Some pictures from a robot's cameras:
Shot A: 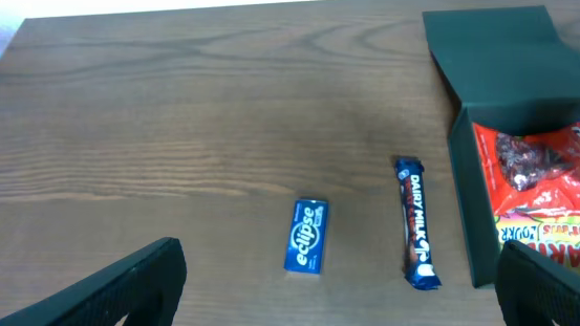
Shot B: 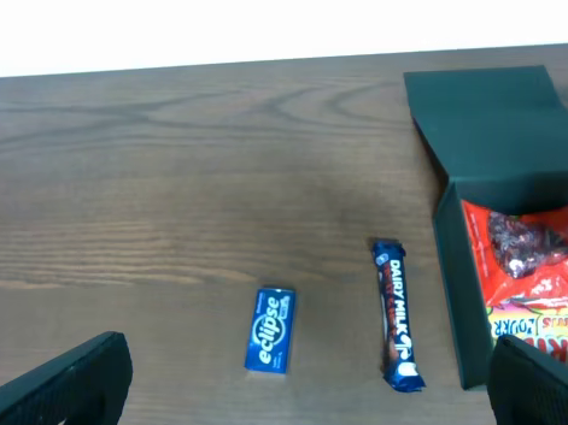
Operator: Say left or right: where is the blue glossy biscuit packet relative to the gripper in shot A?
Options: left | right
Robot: right
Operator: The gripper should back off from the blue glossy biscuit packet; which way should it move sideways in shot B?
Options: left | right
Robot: left
